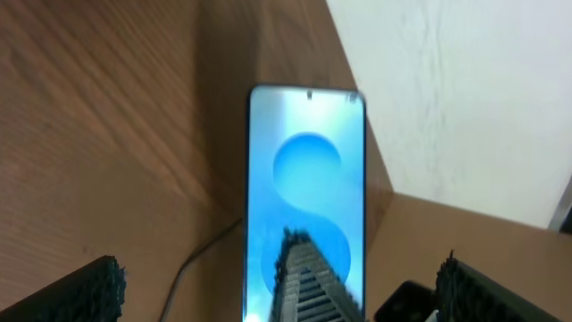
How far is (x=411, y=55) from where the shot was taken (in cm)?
54.0

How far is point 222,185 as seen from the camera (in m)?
0.430

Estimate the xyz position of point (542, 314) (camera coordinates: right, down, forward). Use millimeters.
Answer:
(48, 29, 66)

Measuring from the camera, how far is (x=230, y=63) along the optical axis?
395 millimetres

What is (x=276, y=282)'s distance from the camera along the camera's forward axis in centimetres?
19.0

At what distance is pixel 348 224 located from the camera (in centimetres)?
20.7

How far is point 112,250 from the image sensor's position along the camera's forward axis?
329mm

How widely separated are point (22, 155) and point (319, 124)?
0.216m

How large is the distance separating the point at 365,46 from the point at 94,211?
0.458 metres

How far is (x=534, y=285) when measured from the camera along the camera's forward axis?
72.2 centimetres

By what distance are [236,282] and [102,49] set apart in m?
0.348

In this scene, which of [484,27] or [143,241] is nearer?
[143,241]

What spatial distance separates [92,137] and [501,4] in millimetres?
459

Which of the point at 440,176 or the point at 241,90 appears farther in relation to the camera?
the point at 440,176

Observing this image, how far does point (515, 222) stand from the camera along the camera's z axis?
0.805 meters

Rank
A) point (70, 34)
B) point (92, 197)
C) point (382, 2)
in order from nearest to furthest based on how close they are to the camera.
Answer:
point (70, 34) → point (92, 197) → point (382, 2)

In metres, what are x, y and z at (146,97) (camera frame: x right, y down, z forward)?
(-0.128, -0.059, 0.322)

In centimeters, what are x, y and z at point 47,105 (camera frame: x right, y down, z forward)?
(-17.8, -4.1, 25.8)

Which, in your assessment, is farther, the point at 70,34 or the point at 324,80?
the point at 324,80

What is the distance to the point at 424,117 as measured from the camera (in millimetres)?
654

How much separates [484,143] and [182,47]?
553 millimetres

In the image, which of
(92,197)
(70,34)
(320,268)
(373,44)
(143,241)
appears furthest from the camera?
(373,44)

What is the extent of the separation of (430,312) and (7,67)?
1.057 ft
